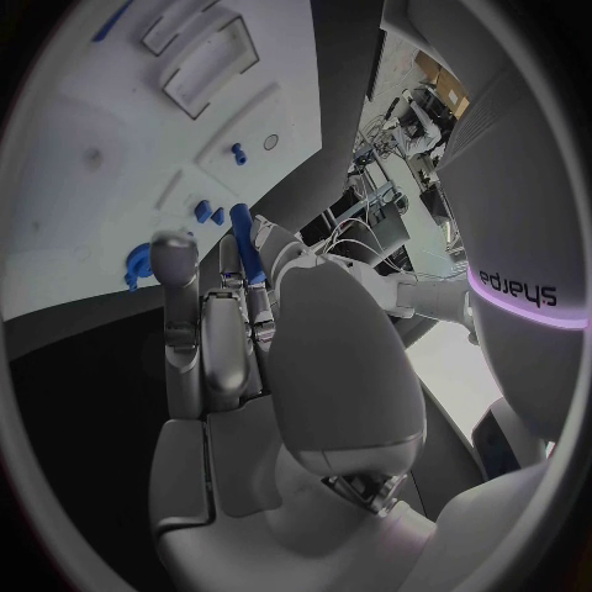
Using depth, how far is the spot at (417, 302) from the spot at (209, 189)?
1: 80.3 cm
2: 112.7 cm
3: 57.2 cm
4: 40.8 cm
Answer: 3
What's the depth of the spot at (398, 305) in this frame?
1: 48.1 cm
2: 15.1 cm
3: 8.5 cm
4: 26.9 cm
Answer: 1
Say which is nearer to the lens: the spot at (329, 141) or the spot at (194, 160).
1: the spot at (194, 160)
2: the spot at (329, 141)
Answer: 1
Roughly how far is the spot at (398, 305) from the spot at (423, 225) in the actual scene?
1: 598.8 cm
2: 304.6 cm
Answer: 2
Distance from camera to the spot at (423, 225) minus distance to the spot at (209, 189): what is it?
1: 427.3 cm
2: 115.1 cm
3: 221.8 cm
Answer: 3
